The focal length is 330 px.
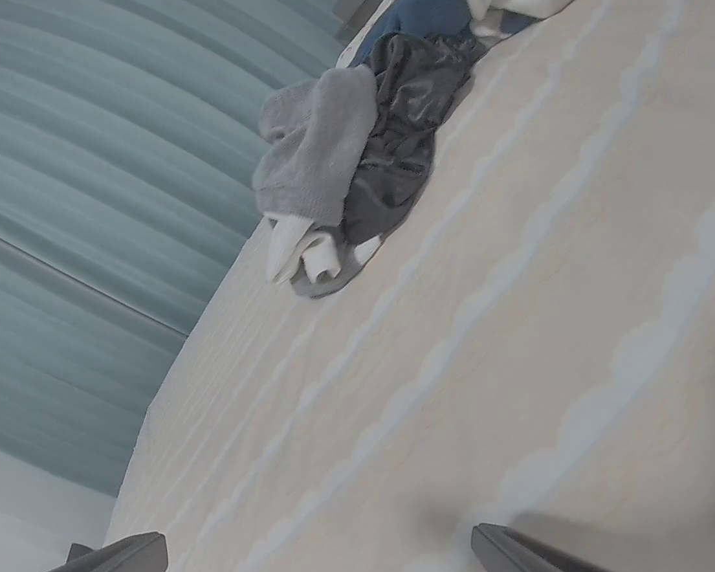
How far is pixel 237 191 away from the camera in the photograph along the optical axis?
1422mm

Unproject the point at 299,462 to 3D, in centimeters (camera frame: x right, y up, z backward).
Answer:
(-3.7, -11.5, -19.9)

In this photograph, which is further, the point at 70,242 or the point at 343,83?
the point at 70,242

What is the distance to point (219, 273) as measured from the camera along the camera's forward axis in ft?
4.962

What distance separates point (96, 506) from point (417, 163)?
285.3cm

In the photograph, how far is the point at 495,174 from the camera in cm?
21.4

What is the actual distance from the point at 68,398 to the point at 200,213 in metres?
1.383

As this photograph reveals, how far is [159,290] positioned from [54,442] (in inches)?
55.96

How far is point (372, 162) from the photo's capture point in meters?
0.265

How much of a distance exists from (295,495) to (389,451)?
0.267 ft

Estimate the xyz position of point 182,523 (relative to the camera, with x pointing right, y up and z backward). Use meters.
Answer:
(-0.204, -0.272, -0.293)

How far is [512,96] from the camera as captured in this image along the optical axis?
25.1 cm

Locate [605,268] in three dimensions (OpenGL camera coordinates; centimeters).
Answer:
(9.7, 1.1, -12.0)

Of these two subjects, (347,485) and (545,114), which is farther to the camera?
(545,114)

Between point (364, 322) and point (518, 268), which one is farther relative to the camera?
point (364, 322)

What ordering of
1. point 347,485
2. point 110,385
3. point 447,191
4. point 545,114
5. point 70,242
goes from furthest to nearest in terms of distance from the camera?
point 110,385 > point 70,242 > point 447,191 > point 545,114 > point 347,485

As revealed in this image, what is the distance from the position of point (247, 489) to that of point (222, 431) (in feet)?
0.448

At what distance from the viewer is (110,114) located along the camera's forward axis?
114.9cm

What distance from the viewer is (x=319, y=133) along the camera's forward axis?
0.877 feet

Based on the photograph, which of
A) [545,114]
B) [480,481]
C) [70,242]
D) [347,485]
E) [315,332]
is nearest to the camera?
[480,481]

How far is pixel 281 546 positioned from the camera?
160 millimetres

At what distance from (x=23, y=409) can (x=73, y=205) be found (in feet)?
4.522

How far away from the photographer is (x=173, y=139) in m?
1.275
